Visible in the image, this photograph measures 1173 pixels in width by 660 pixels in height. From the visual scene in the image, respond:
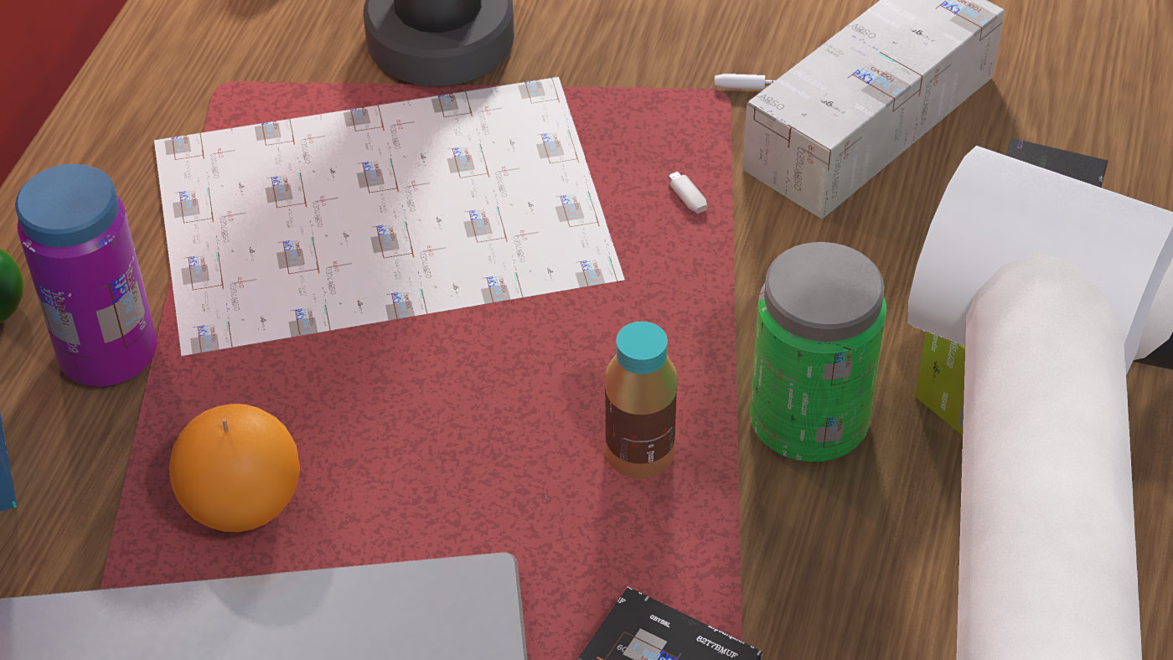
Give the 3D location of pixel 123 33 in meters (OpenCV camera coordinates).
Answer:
(-0.351, -0.224, 1.565)

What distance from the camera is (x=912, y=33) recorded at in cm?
145.8

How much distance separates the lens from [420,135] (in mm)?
1484

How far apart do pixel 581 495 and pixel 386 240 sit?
0.256 meters

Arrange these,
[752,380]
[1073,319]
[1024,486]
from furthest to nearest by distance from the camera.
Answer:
1. [752,380]
2. [1073,319]
3. [1024,486]

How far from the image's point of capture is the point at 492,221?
56.14 inches

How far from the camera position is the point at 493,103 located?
150.6 cm

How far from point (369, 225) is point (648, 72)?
25.2 cm

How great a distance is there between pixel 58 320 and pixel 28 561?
0.151 meters

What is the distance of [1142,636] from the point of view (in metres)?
1.200

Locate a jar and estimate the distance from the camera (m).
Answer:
(85, 274), 1.247 m

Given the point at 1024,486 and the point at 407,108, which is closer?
the point at 1024,486

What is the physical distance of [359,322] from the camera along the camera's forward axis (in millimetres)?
1365

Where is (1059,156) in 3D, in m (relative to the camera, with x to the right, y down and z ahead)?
(0.312, -0.115, 1.365)

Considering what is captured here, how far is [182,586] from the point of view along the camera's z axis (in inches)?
47.73

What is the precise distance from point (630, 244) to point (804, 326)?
243 millimetres

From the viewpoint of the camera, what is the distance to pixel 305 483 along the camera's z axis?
50.27 inches

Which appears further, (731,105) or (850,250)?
(731,105)
